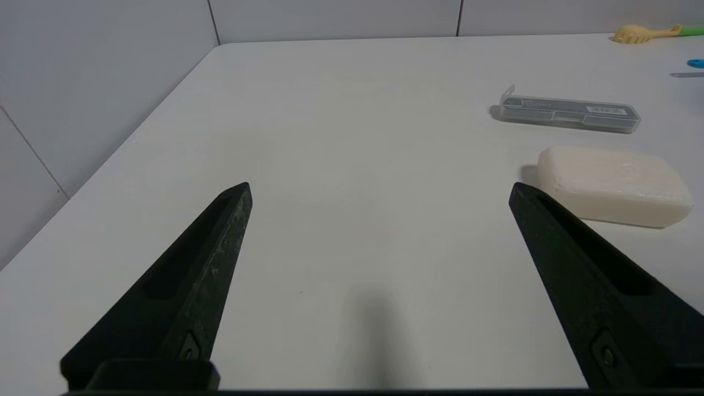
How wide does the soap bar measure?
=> 61 mm
